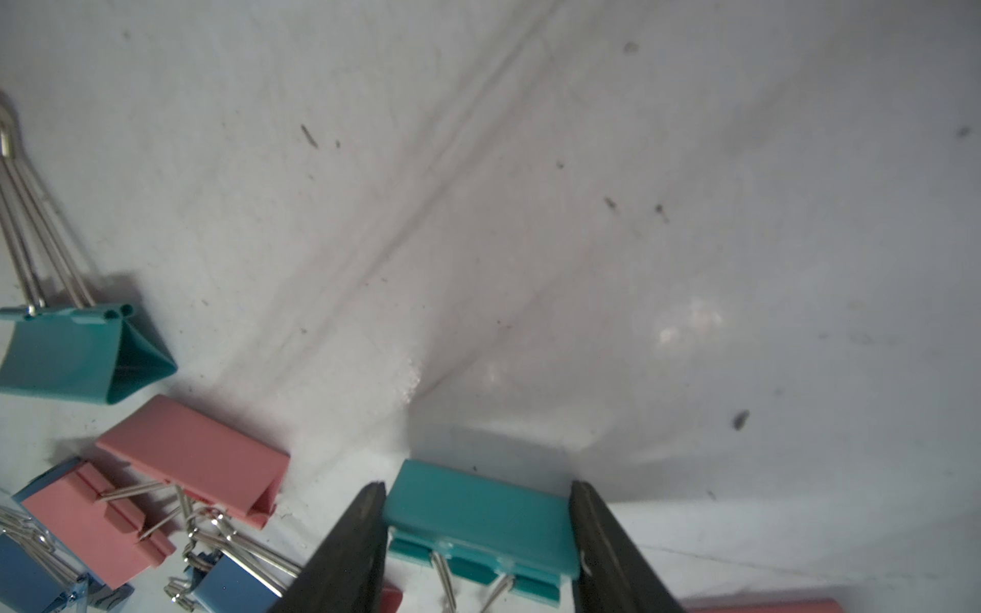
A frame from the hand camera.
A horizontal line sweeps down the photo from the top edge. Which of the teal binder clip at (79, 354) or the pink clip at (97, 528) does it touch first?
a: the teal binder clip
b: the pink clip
a: the teal binder clip

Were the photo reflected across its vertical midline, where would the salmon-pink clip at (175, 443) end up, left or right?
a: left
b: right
b: right

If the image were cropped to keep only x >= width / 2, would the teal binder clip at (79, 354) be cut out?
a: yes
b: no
a: yes

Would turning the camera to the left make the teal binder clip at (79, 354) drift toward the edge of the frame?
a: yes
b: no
b: no

